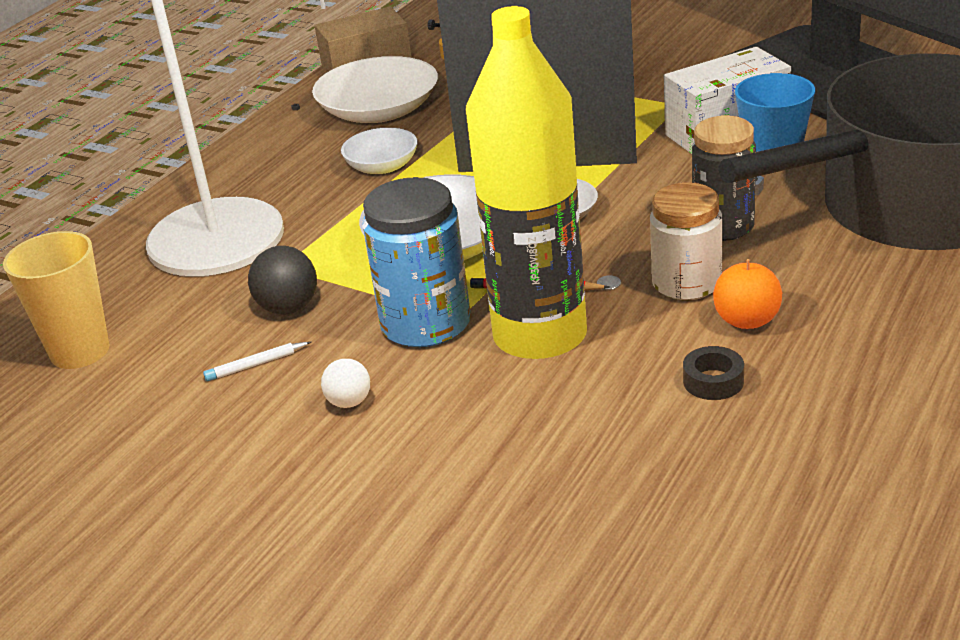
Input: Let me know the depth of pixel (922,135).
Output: approx. 1.44 m
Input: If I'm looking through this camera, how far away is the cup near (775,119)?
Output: approx. 1.41 m
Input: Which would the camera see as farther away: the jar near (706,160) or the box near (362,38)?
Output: the box
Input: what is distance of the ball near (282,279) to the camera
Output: approx. 1.28 m
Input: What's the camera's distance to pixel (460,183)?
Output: approx. 1.44 m
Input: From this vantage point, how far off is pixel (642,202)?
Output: approx. 1.43 m
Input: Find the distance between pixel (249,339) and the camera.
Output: approx. 1.29 m
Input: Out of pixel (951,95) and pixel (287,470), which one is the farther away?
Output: pixel (951,95)
